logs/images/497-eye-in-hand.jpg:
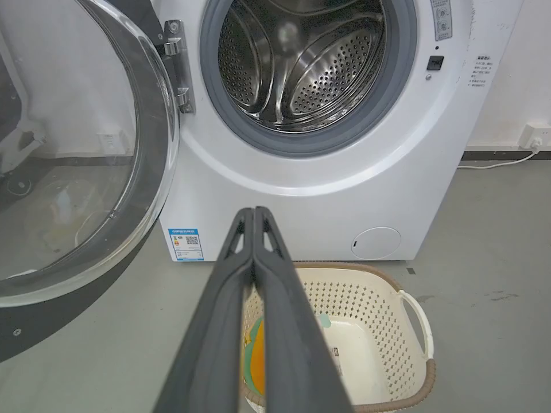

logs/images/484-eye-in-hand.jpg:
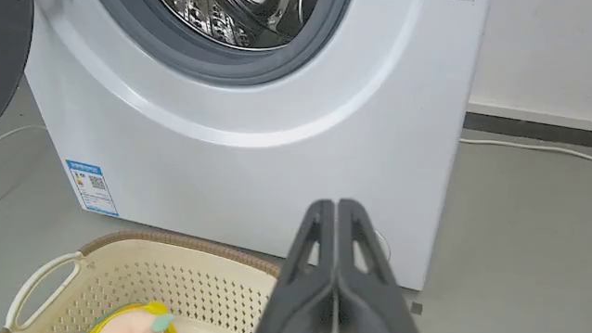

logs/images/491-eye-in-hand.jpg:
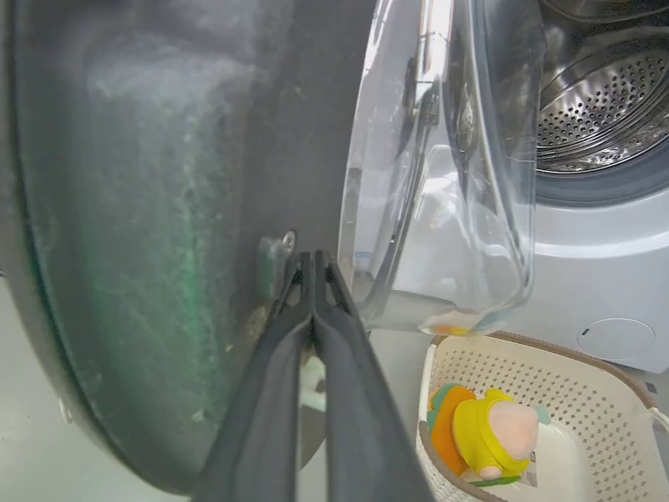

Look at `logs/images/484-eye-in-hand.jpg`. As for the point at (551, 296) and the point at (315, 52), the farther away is the point at (551, 296).
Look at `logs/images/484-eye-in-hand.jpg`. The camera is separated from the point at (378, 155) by 21.2 inches.
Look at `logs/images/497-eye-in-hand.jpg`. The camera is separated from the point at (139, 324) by 23.2 inches.
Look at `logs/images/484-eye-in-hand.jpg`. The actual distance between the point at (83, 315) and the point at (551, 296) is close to 26.3 inches.
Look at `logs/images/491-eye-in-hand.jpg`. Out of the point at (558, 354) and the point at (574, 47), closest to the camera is the point at (558, 354).
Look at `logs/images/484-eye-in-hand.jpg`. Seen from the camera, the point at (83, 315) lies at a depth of 22.8 inches.
